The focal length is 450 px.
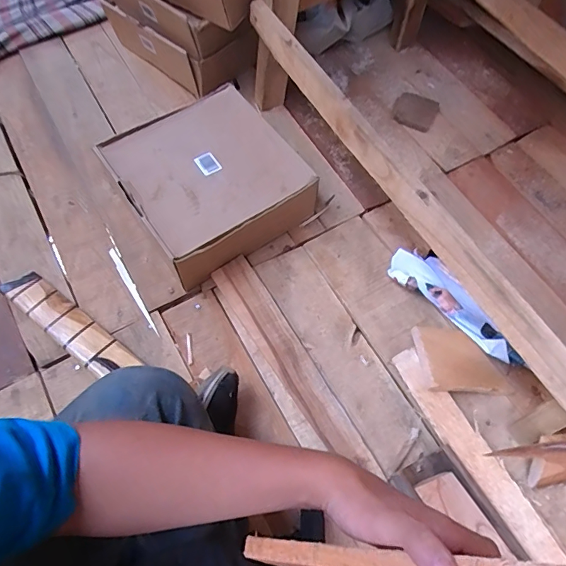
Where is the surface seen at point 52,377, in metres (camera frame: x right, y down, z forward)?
(-0.332, 0.136, 0.650)

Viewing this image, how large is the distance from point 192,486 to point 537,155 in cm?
83.9

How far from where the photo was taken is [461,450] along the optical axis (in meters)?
0.59

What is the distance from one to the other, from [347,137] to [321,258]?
202 millimetres

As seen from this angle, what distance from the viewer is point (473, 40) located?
959mm

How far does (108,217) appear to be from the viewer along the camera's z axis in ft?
2.48

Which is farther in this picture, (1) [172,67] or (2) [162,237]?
(1) [172,67]

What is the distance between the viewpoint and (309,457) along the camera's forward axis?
0.35m

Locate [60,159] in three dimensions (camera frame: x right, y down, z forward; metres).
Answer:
(-0.395, -0.220, 0.800)

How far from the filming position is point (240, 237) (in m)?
0.67

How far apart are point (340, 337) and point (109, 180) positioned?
1.517 ft

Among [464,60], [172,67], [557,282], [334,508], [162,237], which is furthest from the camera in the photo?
[464,60]

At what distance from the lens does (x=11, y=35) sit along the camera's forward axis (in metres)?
0.90

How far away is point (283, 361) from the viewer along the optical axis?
648 millimetres

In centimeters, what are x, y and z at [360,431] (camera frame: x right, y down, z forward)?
(10.6, 20.4, 61.9)

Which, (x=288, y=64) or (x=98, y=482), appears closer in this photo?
(x=98, y=482)

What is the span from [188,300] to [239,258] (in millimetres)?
103

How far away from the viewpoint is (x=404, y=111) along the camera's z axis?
86.7 cm

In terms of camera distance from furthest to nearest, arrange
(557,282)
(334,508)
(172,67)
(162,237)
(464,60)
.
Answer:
(464,60)
(172,67)
(557,282)
(162,237)
(334,508)

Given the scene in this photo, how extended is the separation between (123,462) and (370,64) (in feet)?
2.91

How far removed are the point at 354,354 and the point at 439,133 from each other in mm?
473

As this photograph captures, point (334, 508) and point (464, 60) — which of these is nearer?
point (334, 508)

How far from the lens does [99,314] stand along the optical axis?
689mm
